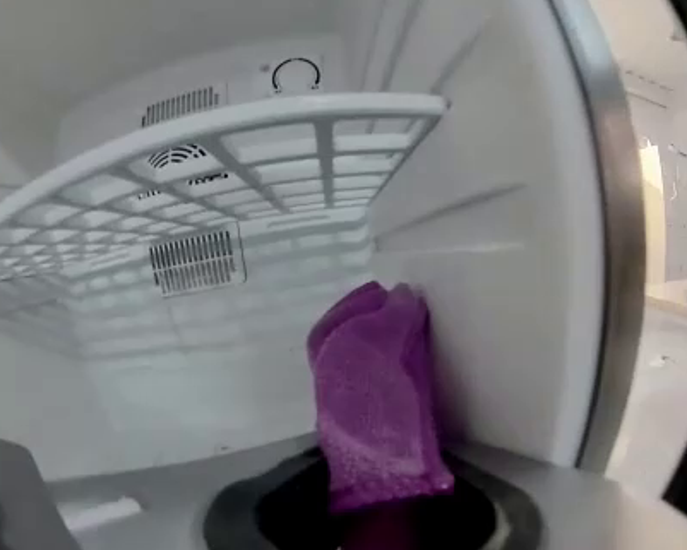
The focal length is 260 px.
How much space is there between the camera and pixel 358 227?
23.1 centimetres

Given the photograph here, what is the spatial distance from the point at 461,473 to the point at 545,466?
0.089ft

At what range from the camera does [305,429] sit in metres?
0.235

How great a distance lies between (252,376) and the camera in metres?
0.238

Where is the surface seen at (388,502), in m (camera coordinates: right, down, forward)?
(0.012, 0.068, 0.060)

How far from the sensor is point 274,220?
232 millimetres

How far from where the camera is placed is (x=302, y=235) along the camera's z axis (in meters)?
0.233

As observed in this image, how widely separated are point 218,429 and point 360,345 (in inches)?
9.49

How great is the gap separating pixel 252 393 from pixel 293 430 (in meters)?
0.057

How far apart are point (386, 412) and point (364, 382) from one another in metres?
0.013

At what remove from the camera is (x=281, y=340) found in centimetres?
23.7

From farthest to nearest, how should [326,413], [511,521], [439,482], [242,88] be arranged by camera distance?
1. [242,88]
2. [326,413]
3. [439,482]
4. [511,521]

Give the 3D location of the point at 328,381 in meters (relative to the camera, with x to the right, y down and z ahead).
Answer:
(-0.006, 0.038, 0.088)

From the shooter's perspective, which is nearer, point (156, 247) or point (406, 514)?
point (406, 514)

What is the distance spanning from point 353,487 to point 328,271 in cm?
18.4

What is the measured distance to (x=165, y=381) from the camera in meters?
0.237

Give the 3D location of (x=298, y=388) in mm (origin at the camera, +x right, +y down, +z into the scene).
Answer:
(-45, 109, 237)

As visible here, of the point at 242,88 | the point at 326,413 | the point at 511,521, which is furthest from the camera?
the point at 242,88

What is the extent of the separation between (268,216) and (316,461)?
0.661 feet

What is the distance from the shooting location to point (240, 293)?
23.5 centimetres

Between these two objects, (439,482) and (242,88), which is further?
(242,88)

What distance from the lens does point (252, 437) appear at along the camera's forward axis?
23.4 centimetres
